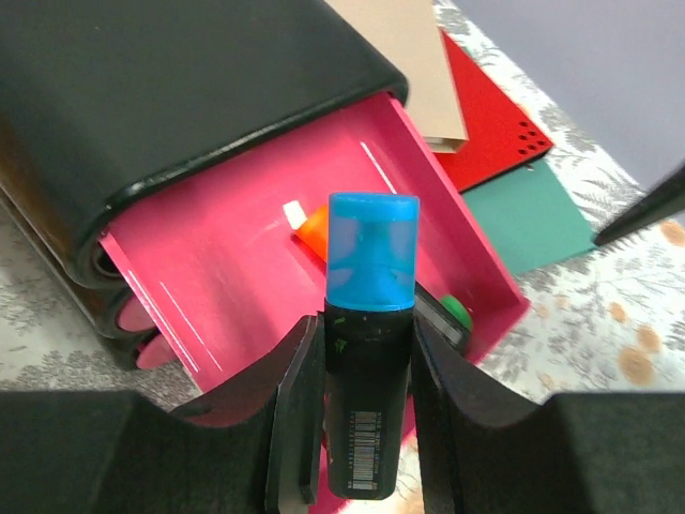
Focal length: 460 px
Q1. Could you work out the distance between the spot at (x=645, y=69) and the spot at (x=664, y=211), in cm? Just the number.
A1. 52.7

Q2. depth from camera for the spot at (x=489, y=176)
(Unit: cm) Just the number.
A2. 45.4

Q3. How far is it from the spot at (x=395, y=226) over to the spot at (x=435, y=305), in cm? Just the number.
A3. 12.1

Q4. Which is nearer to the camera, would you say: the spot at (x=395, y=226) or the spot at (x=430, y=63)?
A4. spot at (x=395, y=226)

